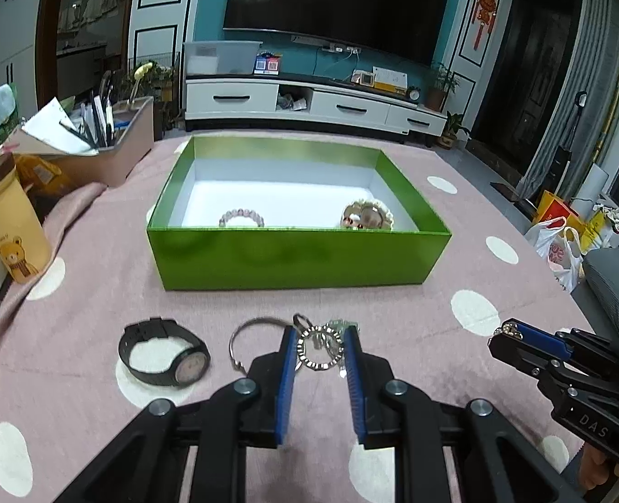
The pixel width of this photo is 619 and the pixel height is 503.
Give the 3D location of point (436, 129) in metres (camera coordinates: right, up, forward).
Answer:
(1.066, 1.056, 2.060)

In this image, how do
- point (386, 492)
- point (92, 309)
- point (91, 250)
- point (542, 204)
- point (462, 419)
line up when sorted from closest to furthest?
1. point (462, 419)
2. point (386, 492)
3. point (92, 309)
4. point (91, 250)
5. point (542, 204)

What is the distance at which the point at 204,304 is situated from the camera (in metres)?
0.23

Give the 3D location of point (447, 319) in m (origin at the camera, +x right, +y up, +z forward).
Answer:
(0.145, -0.070, 0.265)

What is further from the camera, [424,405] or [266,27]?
[266,27]

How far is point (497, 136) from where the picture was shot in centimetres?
243.2

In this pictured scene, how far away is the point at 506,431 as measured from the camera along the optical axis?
48 millimetres

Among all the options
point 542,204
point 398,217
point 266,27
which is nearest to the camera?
point 398,217

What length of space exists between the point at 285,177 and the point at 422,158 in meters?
0.41

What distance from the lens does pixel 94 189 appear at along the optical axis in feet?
1.02

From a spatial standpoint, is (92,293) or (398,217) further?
(398,217)

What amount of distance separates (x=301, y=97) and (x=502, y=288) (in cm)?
189.2

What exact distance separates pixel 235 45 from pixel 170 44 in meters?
0.55

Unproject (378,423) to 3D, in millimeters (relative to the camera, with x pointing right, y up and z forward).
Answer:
(19, -47, 65)

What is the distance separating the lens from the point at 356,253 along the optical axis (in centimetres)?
24.4

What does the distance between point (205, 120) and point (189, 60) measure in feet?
1.47

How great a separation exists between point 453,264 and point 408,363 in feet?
0.58

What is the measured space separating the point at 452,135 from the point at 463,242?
8.118 feet

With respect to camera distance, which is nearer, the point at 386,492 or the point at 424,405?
the point at 424,405

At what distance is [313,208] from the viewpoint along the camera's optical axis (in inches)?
14.53

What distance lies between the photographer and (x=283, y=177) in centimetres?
39.9

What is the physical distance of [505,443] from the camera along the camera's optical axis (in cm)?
4.6

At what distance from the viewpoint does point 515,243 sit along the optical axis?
42.2cm
